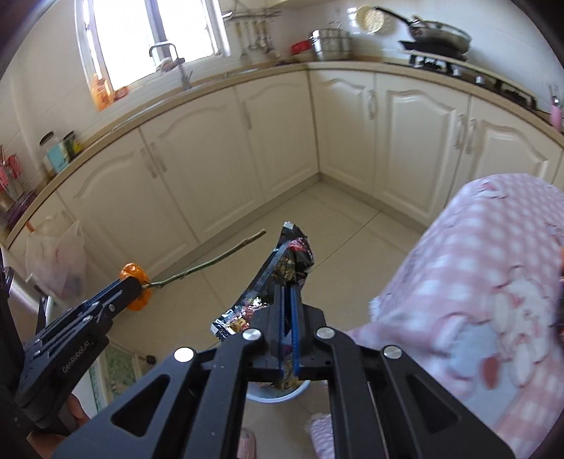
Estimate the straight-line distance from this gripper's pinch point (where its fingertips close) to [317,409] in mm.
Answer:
693

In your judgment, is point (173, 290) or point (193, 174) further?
point (173, 290)

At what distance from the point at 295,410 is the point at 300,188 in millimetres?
1182

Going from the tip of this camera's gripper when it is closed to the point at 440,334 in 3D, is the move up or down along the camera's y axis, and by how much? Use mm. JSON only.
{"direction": "down", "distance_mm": 18}

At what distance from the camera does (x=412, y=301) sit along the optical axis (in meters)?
0.121

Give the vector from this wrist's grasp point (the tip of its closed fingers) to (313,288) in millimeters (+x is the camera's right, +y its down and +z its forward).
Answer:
(122, 182, 766)

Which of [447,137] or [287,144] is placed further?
[287,144]

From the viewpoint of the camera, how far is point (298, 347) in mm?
76

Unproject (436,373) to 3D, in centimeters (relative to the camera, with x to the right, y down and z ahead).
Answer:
(8.0, 7.2, 7.6)

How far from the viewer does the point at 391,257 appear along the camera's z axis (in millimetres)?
925

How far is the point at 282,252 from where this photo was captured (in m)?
0.139

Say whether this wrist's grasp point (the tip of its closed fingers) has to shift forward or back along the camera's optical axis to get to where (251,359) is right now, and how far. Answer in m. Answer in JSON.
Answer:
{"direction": "back", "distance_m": 0.058}

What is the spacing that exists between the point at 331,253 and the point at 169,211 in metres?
0.769

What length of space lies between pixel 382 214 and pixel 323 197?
37.6cm

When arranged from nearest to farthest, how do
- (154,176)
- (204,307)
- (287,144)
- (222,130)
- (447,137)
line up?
(447,137), (154,176), (222,130), (204,307), (287,144)

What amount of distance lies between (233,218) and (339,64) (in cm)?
94.1

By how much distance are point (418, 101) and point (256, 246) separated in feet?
3.309

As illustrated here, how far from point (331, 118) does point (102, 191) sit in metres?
1.130

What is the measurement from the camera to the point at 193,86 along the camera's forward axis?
103.1 centimetres

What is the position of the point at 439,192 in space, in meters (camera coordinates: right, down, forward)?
(0.668, -0.186, 0.750)

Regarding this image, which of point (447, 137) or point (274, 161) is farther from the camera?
point (274, 161)

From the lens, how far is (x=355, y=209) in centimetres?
118.4

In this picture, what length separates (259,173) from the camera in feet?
3.558

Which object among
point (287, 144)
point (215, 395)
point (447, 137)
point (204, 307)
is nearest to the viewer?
point (215, 395)

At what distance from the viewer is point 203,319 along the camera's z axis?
0.861 meters

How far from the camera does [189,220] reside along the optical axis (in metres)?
0.958

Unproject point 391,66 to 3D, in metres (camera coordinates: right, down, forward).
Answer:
(0.409, -0.649, 0.566)
